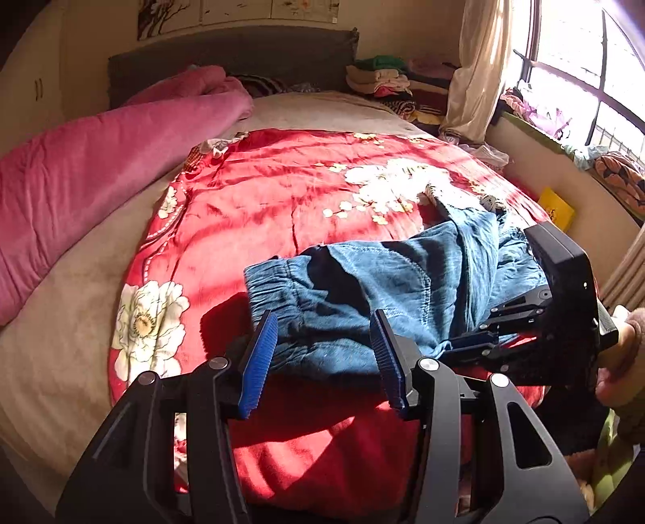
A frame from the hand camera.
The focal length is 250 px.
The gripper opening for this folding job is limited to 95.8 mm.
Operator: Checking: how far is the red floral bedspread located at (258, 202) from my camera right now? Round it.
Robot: 36 cm
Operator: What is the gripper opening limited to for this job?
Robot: The gripper opening is limited to 95.8 mm.
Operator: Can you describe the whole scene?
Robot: A gripper with blue-tipped fingers is held over a bed where a blue denim garment lies on a red floral cloth. A long pink bundle runs along the left side of the bed, and folded clothes are stacked near the headboard. Sunlight comes in through a window on the right, above a ledge with more fabric on it.
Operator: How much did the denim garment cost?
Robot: Can't tell from the photo.
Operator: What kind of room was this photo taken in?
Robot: A bedroom.
